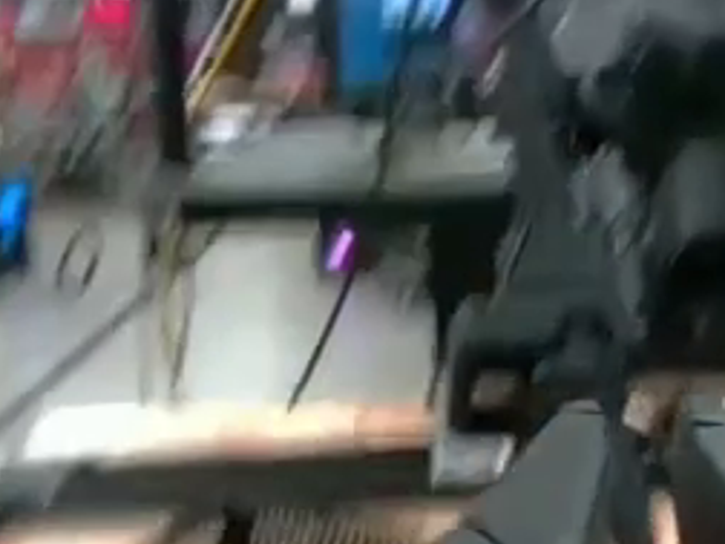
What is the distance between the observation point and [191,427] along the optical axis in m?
0.773

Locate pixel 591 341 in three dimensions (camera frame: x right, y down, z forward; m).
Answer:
(0.077, 0.023, 0.307)

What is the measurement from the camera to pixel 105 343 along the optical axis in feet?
12.490

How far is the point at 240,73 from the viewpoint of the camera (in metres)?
1.231

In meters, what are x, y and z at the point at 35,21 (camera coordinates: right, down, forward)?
(-1.475, -1.167, 4.728)

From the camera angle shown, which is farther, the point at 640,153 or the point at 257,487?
the point at 257,487

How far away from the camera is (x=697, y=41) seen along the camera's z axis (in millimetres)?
320

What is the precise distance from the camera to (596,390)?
0.969 feet

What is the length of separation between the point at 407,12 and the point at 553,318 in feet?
2.283

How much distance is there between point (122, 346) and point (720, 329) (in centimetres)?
360.3

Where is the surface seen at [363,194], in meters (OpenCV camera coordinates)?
(0.007, -0.088, 1.079)

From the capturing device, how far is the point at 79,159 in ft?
16.202

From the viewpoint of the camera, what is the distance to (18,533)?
651mm

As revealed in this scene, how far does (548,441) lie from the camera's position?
91mm

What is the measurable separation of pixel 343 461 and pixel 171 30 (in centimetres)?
67.4

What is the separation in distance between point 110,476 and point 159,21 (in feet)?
2.117

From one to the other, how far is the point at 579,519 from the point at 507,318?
238 millimetres

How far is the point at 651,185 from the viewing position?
0.357 m
